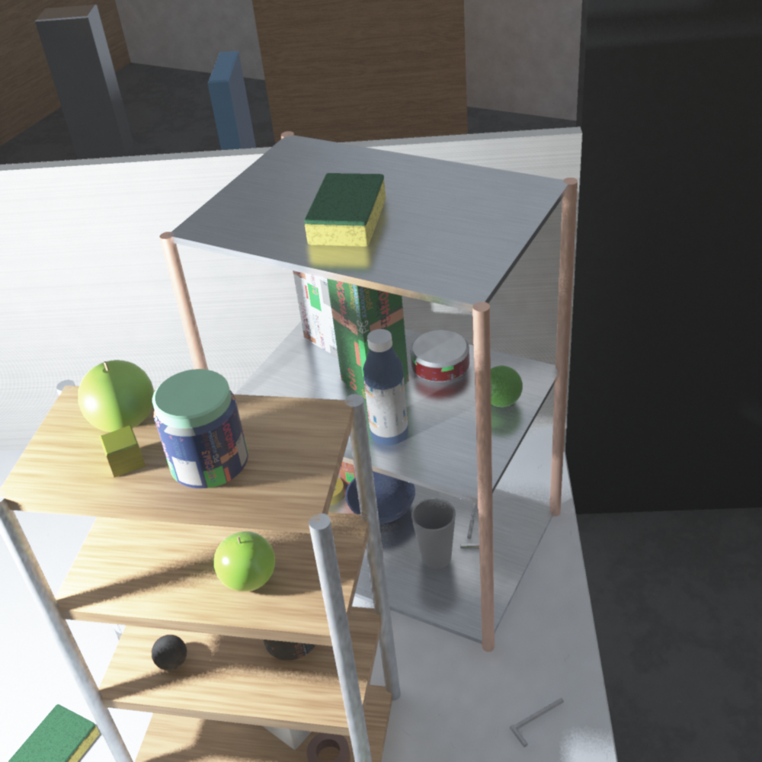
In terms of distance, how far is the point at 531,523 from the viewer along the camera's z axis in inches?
61.86

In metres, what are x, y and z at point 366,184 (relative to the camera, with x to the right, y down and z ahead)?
(-0.017, -0.237, 1.176)

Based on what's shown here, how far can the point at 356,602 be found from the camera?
1.49m

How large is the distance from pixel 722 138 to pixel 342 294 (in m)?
0.90

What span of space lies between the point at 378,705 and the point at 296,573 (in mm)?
362

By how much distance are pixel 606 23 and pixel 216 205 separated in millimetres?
820

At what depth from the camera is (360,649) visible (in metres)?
1.20

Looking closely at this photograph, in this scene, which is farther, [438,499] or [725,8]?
[725,8]

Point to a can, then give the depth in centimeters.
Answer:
[440,356], 138.7 centimeters

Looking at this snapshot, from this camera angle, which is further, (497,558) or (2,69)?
(2,69)

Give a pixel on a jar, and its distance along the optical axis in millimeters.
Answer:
[200, 428], 884 millimeters

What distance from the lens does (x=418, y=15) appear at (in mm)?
3188

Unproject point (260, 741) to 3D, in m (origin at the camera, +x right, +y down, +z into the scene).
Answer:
(-0.161, 0.483, 1.309)

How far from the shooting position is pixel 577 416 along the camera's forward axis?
2237mm

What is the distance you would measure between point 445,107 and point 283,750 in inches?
100.95

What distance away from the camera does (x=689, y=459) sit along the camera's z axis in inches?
91.16

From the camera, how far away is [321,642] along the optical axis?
1.02 metres

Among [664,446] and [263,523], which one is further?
[664,446]

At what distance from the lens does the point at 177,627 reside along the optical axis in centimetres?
104.5
